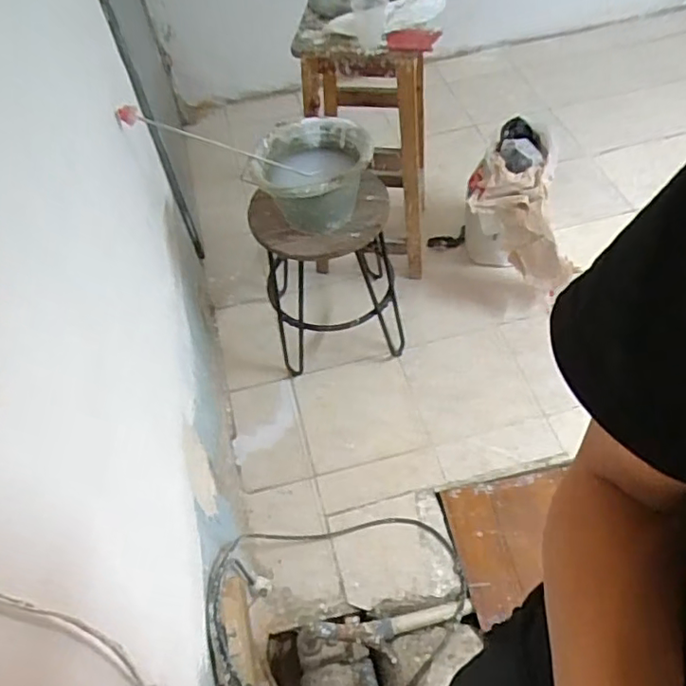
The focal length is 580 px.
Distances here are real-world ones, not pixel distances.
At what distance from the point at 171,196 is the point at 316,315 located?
51.1cm

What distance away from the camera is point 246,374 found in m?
1.514

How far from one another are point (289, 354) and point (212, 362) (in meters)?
0.219

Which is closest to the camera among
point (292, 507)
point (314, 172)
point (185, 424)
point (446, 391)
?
point (185, 424)

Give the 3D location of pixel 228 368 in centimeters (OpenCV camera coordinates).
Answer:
(-29.2, 6.4, 149.2)

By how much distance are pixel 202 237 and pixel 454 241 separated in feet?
2.492

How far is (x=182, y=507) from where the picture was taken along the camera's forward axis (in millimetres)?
928

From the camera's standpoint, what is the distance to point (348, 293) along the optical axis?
67.03 inches

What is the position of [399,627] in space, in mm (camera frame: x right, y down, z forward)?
(115, 581, 1191)

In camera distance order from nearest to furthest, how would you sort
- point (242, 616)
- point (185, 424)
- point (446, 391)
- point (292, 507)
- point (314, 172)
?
point (242, 616) < point (185, 424) < point (314, 172) < point (292, 507) < point (446, 391)

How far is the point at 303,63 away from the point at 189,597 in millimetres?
1048

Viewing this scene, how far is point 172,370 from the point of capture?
112.2 centimetres

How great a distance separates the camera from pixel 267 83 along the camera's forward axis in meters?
2.117

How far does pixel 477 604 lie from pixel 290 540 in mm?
414

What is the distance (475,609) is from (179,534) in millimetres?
667

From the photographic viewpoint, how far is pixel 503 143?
1.551m

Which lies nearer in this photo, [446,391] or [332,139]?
[332,139]

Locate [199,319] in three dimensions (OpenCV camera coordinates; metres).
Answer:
(-0.347, -0.056, 1.412)

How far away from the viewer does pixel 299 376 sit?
5.035 ft

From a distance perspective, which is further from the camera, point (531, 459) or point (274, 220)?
point (531, 459)

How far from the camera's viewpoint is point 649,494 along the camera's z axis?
31.9 centimetres

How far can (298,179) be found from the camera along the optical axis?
1.195 metres

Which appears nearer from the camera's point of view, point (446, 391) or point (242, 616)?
point (242, 616)
